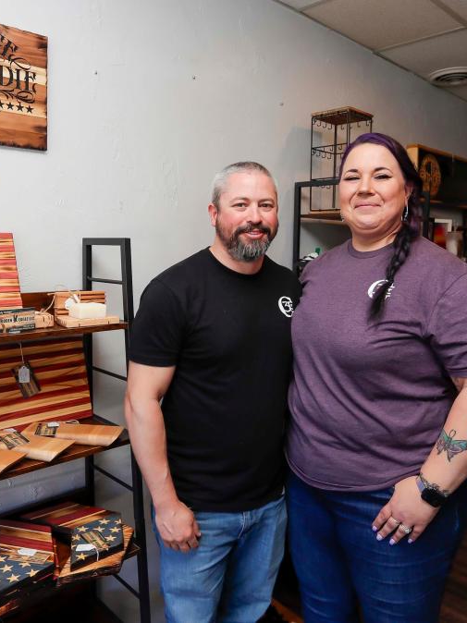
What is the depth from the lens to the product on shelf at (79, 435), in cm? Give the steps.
Edge pixels: (25, 429), (120, 436)
Actual size across the view ≈ 26.1 cm
Apparent size = √((120 − 25)² + (436 − 429)²) = 95 px
Focal length ≈ 550 px
Depth = focal length × actual size / apparent size = 550 × 26.1 / 95 = 151.1 cm
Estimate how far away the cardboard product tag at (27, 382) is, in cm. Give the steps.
Edge pixels: (19, 364), (33, 396)
Actual size across the view ≈ 9.7 cm
Apparent size = √((33 − 19)² + (396 − 364)²) = 35 px
Depth = focal length × actual size / apparent size = 550 × 9.7 / 35 = 152.4 cm
